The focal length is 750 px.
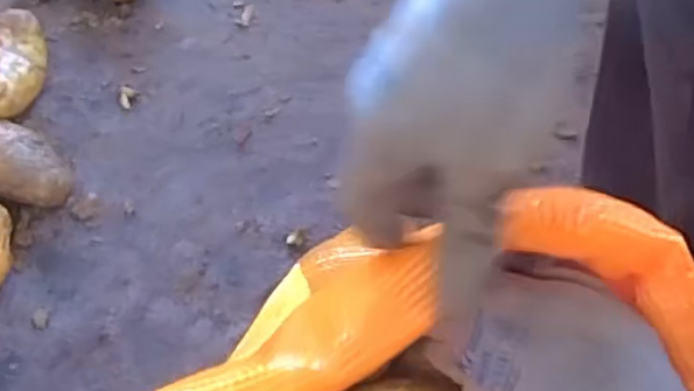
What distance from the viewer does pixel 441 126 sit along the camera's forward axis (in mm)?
280

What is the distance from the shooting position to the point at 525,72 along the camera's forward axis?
0.272 meters

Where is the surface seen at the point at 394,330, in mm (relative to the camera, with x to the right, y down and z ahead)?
(21, 60, 340)

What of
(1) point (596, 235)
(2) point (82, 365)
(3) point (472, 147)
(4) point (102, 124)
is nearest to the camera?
(3) point (472, 147)

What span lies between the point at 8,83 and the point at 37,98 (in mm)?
45

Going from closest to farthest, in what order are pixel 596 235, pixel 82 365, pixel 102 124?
pixel 596 235
pixel 82 365
pixel 102 124

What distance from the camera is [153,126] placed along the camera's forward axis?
64.6 cm

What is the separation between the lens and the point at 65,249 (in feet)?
1.864

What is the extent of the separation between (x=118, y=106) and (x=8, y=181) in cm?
12.8

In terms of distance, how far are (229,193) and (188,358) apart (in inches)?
5.69

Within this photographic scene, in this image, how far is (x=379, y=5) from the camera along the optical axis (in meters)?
0.734

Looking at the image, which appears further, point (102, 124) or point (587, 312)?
point (102, 124)

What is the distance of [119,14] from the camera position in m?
0.687

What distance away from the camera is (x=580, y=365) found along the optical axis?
333 millimetres

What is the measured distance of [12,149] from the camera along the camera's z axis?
56.3 cm

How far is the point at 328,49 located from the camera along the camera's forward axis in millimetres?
704

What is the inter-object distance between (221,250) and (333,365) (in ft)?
0.888

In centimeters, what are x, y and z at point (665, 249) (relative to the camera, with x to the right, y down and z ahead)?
(13.5, 2.3, 33.7)

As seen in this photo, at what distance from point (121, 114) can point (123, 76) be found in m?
0.040

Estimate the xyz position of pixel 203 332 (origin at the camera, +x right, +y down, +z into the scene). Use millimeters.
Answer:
(-109, 103, 556)

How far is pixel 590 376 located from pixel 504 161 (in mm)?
109

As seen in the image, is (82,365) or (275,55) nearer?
(82,365)

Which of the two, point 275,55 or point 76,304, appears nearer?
point 76,304
